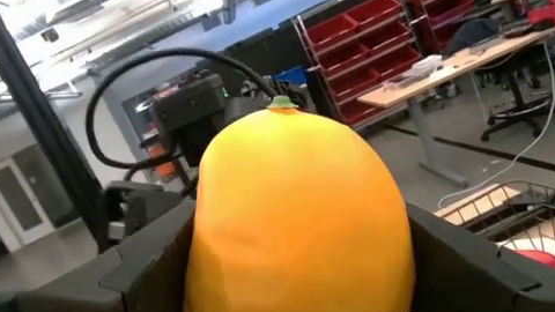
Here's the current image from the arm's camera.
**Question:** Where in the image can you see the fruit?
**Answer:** x=289, y=228

